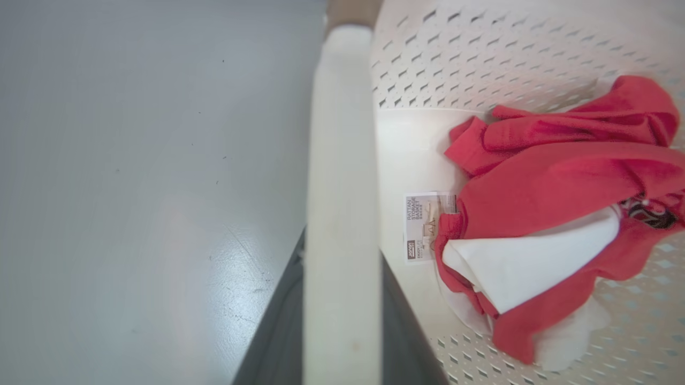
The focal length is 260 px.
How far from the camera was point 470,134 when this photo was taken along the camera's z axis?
0.645 ft

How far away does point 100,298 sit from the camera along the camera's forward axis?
0.179 m

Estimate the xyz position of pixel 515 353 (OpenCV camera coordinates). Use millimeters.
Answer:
(126, 121, 179)

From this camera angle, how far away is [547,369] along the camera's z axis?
0.178m

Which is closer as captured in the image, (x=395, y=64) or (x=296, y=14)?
(x=395, y=64)

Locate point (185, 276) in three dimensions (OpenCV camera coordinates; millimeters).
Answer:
(-115, 68, 190)

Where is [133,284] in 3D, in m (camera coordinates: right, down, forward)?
(-0.150, 0.071, 0.183)

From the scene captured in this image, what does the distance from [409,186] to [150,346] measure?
0.756ft

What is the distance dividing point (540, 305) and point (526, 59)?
0.153 metres

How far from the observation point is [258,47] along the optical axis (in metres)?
0.197

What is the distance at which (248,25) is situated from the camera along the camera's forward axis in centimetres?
19.5

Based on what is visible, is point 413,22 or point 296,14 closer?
point 413,22

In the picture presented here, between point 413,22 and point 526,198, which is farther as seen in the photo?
point 526,198

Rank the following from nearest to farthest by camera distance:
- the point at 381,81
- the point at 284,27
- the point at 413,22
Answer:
1. the point at 413,22
2. the point at 381,81
3. the point at 284,27

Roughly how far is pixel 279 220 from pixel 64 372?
0.626 feet

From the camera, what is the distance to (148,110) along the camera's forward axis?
0.601 ft

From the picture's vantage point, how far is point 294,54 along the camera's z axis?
203 mm

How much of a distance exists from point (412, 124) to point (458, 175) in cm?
5.7

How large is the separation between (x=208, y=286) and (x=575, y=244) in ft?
0.823

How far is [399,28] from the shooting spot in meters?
0.112

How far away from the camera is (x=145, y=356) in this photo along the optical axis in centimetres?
18.5

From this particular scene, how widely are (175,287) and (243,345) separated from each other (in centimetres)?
6.9

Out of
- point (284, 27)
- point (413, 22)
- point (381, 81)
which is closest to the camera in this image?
point (413, 22)
